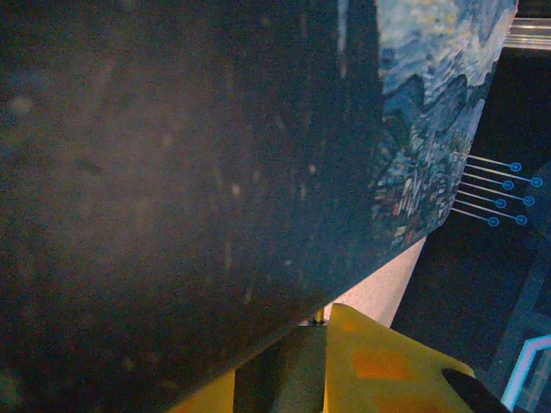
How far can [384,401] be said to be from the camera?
5.5 centimetres

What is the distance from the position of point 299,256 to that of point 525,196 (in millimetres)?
713

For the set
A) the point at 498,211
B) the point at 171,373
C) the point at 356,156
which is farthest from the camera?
the point at 498,211

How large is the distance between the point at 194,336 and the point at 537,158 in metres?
0.76

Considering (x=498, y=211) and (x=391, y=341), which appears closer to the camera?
(x=391, y=341)

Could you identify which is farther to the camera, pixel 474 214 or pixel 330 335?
pixel 474 214

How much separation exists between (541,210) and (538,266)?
0.10m

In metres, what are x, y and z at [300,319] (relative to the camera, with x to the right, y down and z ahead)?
(0.005, 0.024, 0.072)

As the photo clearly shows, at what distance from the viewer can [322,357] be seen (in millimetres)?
68

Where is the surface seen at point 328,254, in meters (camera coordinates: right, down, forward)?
(0.011, 0.010, 0.071)

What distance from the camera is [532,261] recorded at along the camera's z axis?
593mm

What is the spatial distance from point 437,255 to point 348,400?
690 mm

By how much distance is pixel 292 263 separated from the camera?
62mm

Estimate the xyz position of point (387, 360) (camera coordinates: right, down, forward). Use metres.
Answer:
(0.021, 0.029, 0.065)

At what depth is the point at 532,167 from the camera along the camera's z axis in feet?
2.03

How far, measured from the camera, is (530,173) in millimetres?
620

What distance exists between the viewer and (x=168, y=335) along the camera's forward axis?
4.5cm

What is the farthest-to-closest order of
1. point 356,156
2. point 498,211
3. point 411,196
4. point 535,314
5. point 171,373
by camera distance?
1. point 498,211
2. point 535,314
3. point 411,196
4. point 356,156
5. point 171,373

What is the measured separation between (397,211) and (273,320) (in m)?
0.05

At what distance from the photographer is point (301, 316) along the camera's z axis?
0.07 meters

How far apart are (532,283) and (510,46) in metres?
0.46

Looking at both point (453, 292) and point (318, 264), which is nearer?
point (318, 264)

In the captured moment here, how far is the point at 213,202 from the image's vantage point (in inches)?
1.78
